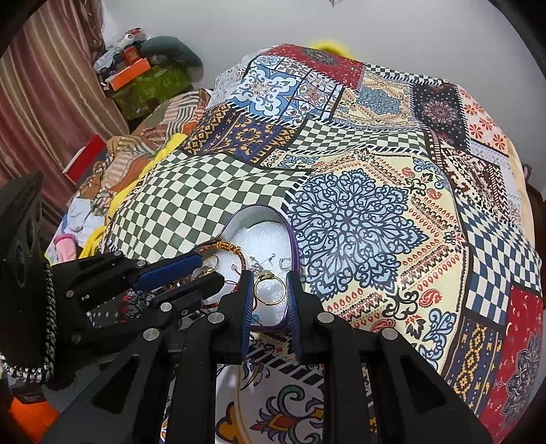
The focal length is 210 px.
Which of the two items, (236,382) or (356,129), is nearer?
(236,382)

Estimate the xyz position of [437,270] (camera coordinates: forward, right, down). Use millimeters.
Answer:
(114, 125, 33)

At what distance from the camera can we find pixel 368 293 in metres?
0.134

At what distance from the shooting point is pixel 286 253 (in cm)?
15.7

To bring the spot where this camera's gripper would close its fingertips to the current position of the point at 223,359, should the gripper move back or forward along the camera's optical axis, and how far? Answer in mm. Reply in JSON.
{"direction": "back", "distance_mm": 64}

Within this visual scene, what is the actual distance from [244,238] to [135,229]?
164mm

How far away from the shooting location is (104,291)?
0.110 m

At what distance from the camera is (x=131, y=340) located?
0.082 metres

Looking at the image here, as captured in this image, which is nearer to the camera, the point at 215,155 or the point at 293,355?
the point at 293,355

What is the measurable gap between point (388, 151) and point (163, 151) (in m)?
0.455

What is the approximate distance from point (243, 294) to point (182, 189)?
7.52 inches

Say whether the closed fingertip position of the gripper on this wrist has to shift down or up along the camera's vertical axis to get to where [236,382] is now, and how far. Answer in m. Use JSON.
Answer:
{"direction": "down", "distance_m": 0.075}

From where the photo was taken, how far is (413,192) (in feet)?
0.554

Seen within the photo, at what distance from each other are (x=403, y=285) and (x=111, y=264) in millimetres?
218

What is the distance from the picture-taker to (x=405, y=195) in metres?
0.170

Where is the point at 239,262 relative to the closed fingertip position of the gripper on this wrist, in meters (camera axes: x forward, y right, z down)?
(0.036, -0.022, -0.007)

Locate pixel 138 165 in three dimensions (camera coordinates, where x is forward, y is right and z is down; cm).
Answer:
(61.0, -43.8, -20.8)

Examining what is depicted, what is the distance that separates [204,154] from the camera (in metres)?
0.307

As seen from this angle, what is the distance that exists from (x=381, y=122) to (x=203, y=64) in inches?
57.53

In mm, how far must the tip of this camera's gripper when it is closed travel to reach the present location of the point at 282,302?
18

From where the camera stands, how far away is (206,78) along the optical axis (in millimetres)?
1273

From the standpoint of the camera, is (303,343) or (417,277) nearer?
(303,343)

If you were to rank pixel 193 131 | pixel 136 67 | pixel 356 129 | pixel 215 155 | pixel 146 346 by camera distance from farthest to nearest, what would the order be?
1. pixel 136 67
2. pixel 193 131
3. pixel 356 129
4. pixel 215 155
5. pixel 146 346

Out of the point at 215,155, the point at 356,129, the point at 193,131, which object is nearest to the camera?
the point at 215,155

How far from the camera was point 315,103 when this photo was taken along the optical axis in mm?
348

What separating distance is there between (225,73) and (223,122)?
20.8cm

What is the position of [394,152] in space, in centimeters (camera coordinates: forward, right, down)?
(20.9, 15.5, -8.9)
